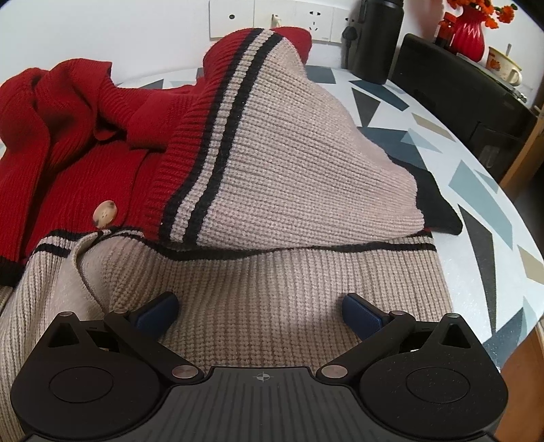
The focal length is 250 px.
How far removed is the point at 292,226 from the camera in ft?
0.411

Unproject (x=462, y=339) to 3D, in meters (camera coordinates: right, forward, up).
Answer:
(0.068, 0.060, -0.035)

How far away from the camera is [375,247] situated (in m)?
0.137

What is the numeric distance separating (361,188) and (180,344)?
0.382ft

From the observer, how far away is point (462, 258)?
18.4 cm

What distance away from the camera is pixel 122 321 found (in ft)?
0.248

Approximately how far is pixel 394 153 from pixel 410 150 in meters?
0.035

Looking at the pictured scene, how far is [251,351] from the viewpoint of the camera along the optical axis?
0.107 m

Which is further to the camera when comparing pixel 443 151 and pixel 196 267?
pixel 443 151

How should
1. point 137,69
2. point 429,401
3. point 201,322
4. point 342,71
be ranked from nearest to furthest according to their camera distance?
point 429,401, point 201,322, point 137,69, point 342,71

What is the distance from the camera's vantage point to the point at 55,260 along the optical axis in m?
0.119

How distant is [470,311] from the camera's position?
6.03 inches

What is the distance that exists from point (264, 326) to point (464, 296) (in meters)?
0.180

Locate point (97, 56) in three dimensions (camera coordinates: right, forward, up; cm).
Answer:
(-31.6, 32.8, 34.8)

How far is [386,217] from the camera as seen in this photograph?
129 millimetres

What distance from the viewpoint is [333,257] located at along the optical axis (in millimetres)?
132

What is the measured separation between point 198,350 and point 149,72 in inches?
20.18

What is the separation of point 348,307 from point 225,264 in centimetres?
6.5

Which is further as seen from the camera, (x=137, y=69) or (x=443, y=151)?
(x=137, y=69)

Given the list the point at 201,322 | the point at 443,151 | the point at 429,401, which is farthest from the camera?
the point at 443,151

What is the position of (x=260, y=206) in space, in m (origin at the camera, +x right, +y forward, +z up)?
(0.000, 0.124, 0.014)

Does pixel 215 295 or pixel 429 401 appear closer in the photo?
pixel 429 401

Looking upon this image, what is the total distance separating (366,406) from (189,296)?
96 millimetres
